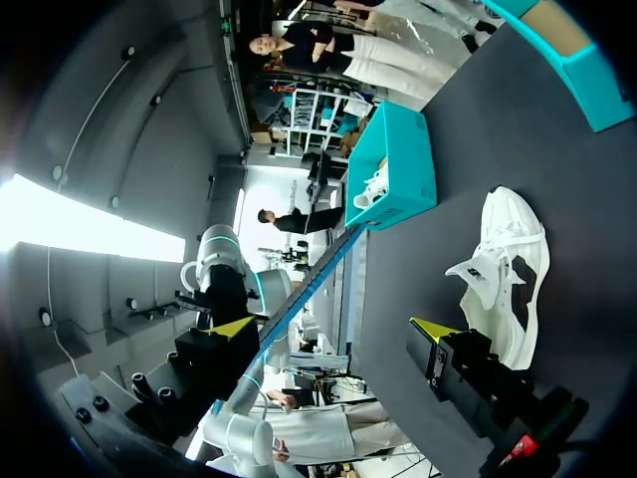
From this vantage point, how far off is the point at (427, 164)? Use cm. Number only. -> 46.9
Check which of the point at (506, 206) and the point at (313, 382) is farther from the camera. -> point at (313, 382)
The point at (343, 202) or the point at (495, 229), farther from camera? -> point at (343, 202)
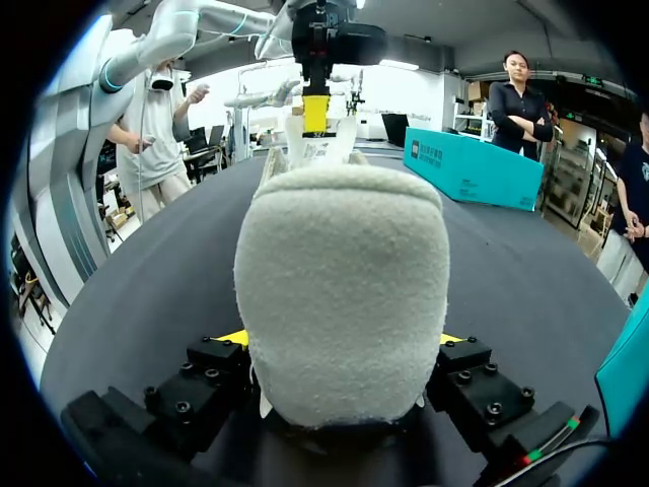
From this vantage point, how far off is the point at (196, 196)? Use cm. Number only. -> 41.6
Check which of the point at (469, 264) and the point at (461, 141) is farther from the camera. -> point at (461, 141)
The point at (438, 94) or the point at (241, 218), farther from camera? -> point at (438, 94)
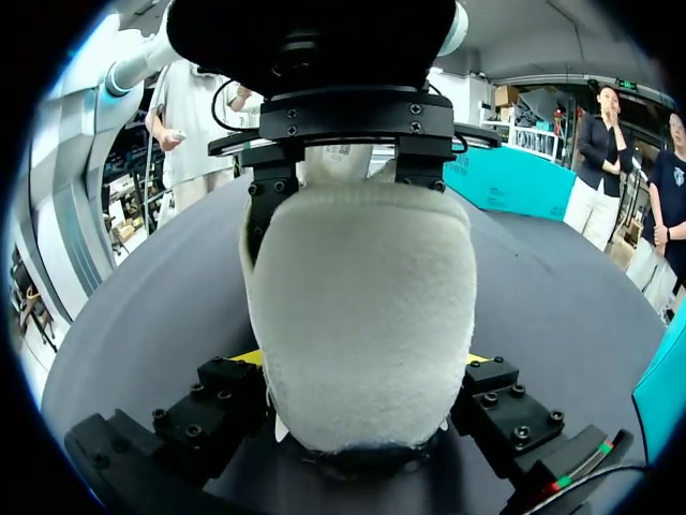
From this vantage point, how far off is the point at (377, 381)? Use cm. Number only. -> 5.3
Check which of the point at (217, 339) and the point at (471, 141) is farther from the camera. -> point at (217, 339)
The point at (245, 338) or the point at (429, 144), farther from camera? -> point at (245, 338)
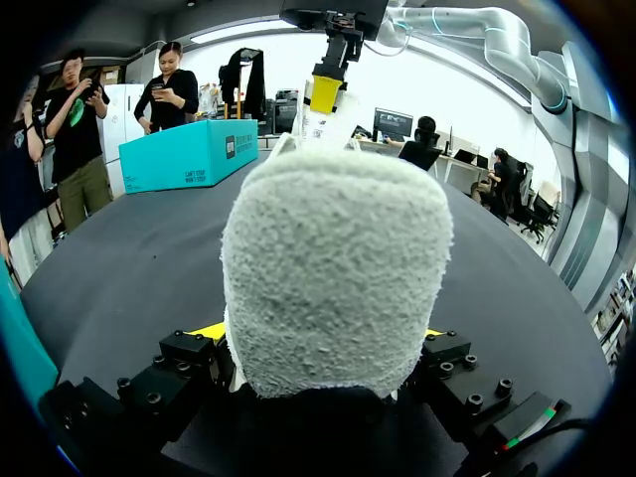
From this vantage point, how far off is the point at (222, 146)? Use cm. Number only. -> 39.7
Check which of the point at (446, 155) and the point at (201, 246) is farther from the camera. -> point at (446, 155)
